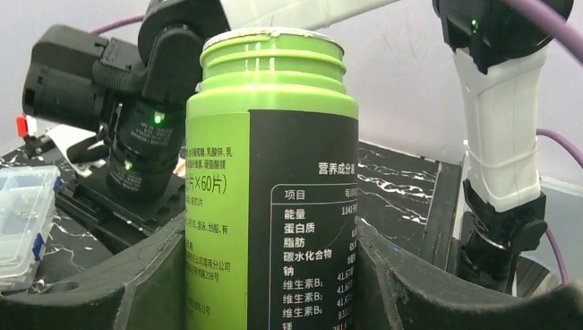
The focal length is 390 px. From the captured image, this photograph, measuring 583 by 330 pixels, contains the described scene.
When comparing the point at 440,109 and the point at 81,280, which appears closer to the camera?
the point at 81,280

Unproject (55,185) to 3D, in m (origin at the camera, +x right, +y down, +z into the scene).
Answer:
(-0.349, 0.030, 0.555)

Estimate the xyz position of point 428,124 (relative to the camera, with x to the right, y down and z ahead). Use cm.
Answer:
(27.2, -8.1, 78.1)

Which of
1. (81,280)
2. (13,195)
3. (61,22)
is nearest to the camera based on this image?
(81,280)

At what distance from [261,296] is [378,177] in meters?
0.630

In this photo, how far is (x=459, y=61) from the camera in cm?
35.3

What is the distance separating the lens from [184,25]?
25.2cm

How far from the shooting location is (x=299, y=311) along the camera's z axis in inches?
3.66

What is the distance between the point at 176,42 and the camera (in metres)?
0.248

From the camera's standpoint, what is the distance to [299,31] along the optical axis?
96 millimetres

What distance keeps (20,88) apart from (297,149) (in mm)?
760

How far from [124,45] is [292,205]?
0.842 ft

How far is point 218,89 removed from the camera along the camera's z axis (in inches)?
3.79

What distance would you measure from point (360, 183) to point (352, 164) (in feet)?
1.933

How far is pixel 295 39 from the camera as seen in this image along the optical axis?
0.095m

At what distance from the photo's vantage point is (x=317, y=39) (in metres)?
0.098

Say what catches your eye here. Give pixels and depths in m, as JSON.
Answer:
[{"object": "bottle", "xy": [270, 204], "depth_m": 0.091}]
